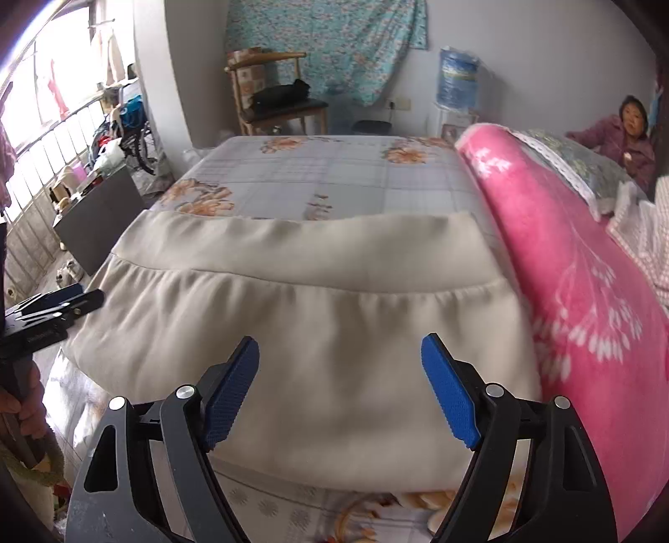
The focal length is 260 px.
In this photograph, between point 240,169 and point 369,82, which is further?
point 369,82

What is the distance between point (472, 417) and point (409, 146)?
1.687 ft

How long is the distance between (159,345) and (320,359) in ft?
0.449

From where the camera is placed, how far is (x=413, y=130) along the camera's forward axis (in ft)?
5.009

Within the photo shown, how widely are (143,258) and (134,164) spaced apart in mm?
1910

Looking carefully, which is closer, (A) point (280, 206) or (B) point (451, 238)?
(B) point (451, 238)

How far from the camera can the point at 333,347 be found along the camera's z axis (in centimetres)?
17.1

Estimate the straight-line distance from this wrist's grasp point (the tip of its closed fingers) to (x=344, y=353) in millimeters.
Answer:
45

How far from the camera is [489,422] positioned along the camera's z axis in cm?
5.8

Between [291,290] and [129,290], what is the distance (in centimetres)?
20.2

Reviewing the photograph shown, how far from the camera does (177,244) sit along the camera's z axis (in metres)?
0.256

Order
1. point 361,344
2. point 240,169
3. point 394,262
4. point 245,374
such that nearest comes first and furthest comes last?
point 245,374
point 361,344
point 394,262
point 240,169

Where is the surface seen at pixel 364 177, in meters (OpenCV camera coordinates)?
(0.036, -0.154, 0.387)

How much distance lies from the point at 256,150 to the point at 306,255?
0.407m

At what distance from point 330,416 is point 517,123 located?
2.008m

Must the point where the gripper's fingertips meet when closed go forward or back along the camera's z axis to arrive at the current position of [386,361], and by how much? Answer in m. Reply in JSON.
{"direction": "forward", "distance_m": 0.040}

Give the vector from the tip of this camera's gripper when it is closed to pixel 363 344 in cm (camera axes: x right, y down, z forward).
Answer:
(1.4, 1.3, 4.6)

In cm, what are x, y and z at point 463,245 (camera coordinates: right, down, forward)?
(12.1, -2.9, 23.6)

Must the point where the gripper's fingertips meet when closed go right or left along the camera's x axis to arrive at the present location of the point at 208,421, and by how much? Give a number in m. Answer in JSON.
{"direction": "left", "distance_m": 0.041}

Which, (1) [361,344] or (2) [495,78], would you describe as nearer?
(1) [361,344]

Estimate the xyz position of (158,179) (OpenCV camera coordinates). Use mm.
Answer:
(-1278, -662, 1365)

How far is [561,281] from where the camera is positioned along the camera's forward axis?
0.203 meters

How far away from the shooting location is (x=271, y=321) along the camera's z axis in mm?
183

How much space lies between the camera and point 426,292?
0.672ft

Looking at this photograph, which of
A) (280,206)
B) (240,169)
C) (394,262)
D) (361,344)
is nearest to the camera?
(361,344)

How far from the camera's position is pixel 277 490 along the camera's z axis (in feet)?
0.387

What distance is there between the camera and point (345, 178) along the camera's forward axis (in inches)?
15.28
